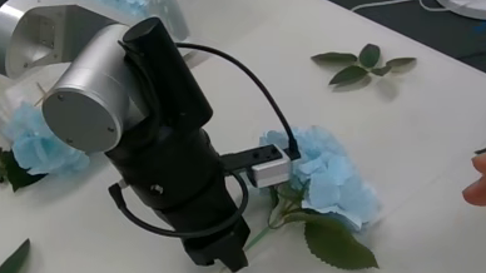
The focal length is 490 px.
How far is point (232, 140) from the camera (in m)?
0.693
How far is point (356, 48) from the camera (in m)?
0.748
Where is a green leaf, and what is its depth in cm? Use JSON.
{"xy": [370, 55], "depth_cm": 71.9}
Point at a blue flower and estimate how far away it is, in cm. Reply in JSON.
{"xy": [326, 175], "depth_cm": 50.5}
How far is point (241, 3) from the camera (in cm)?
93.9
